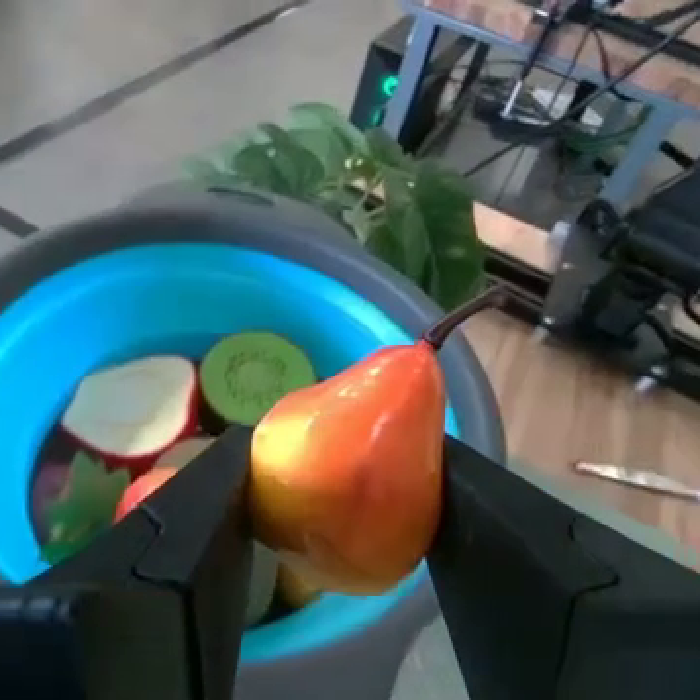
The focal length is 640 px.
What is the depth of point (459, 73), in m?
2.585
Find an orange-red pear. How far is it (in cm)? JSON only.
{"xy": [351, 467], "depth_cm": 8.6}
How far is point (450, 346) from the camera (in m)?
0.251
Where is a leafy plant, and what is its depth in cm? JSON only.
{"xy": [361, 181], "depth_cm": 36.1}
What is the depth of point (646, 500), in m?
0.513
